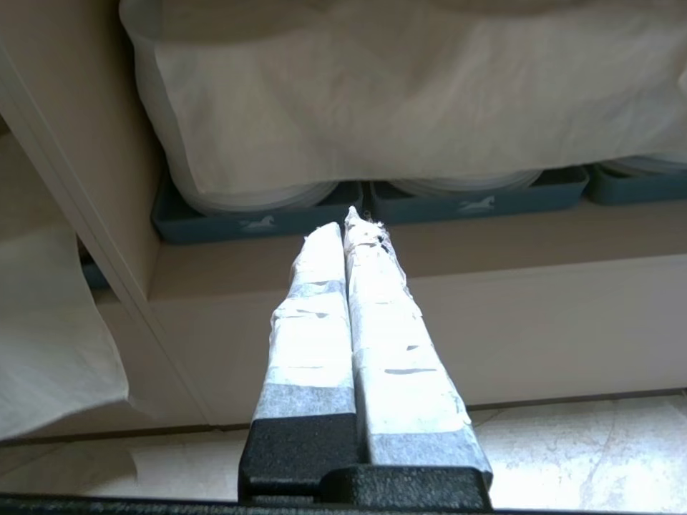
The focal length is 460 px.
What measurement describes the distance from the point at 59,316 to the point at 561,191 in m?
0.620

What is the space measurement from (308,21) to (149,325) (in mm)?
390

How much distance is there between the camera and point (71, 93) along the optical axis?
390 millimetres

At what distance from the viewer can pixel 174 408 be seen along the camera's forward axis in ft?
2.358

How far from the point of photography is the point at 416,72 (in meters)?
0.446

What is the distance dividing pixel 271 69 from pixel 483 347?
0.471 meters

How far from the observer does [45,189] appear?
548 mm

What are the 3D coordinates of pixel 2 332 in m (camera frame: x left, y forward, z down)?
(0.397, 0.497, 0.087)

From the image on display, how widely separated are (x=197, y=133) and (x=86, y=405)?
354mm

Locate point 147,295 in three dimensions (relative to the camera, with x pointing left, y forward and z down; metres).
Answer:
(0.232, 0.524, 0.045)

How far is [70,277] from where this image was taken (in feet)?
1.639

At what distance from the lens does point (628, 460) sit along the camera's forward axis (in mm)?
799

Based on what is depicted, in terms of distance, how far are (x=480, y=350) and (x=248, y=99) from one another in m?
0.465

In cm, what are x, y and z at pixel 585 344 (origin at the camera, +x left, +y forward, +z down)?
(-35.3, 69.5, 12.8)

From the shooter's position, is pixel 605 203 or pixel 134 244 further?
pixel 605 203

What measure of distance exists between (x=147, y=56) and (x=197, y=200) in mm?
176

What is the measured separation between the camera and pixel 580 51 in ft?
1.481

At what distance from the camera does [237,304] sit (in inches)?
21.09

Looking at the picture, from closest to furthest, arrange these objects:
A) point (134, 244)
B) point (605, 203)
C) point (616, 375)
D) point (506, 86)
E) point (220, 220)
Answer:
point (506, 86), point (134, 244), point (220, 220), point (605, 203), point (616, 375)

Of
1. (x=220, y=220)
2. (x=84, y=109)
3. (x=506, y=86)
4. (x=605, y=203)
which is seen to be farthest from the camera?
(x=605, y=203)

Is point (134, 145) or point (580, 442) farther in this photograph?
point (580, 442)

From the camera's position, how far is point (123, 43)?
502 mm

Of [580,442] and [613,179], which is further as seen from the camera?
[580,442]
